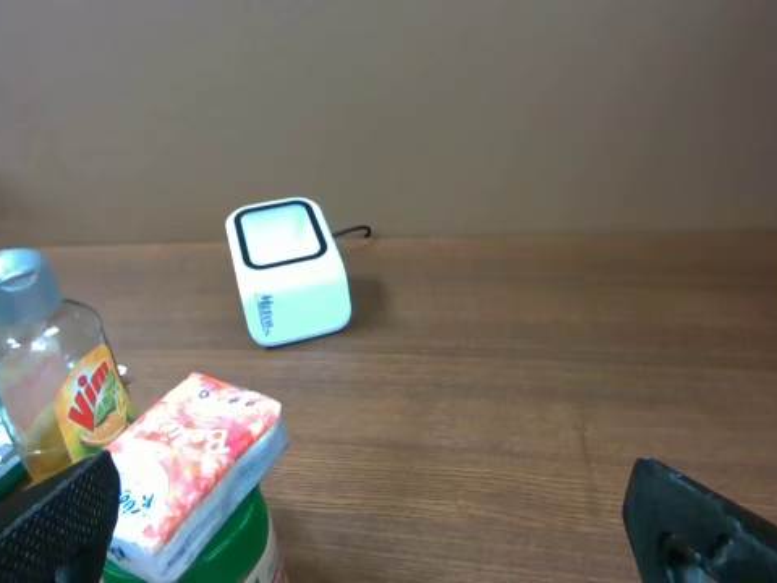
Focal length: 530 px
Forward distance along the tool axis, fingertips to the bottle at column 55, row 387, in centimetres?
12.7 centimetres
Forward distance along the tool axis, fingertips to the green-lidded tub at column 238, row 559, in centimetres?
6.1 centimetres
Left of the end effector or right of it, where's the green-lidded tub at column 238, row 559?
Left
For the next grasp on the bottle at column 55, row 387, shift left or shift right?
Left
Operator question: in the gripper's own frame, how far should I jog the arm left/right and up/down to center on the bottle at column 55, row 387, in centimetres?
Left 14.7 centimetres, down 7.0 centimetres
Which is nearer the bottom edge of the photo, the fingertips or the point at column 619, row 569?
The point at column 619, row 569
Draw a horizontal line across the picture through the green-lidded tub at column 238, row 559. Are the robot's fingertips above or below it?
Above
